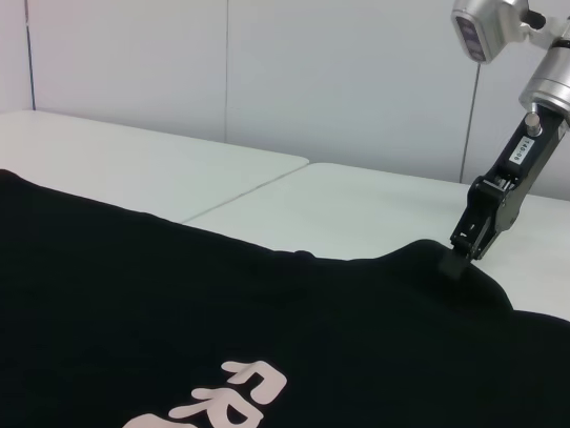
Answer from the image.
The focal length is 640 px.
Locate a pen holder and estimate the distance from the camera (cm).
not found
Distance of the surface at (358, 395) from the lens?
around 37.6 centimeters
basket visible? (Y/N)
N
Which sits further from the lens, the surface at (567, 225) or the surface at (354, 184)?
the surface at (354, 184)
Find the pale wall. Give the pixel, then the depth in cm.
(255, 58), 91.8 centimeters
